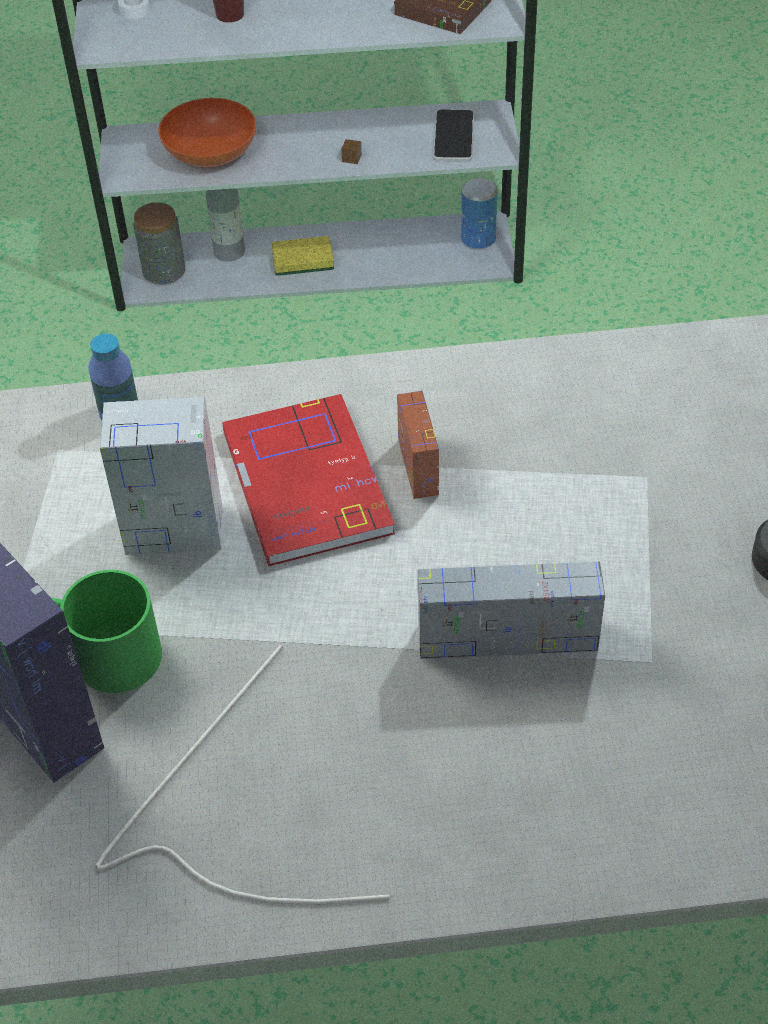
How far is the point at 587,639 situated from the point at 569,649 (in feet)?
0.073

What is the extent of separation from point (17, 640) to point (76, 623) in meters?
0.228

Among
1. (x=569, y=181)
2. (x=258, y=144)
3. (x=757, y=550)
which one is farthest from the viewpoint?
(x=569, y=181)

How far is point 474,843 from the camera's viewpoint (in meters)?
1.405

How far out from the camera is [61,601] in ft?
4.918

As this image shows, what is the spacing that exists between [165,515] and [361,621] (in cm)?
22.3

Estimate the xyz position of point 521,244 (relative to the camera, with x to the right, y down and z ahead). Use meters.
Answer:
(0.250, -0.485, 2.882)

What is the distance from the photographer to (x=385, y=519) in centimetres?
162.8

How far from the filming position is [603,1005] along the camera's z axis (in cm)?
205.0

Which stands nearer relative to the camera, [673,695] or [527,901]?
[527,901]

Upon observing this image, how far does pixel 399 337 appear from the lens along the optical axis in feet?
9.409

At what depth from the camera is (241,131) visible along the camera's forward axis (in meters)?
2.812

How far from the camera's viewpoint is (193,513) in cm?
158.4

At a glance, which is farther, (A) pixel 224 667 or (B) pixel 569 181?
(B) pixel 569 181

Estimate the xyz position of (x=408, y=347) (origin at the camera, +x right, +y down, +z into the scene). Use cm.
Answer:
(4.4, -29.5, 285.1)

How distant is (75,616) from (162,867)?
0.265 m

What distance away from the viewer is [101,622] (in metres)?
1.560

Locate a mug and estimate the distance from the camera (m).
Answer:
(110, 616), 1.559 m
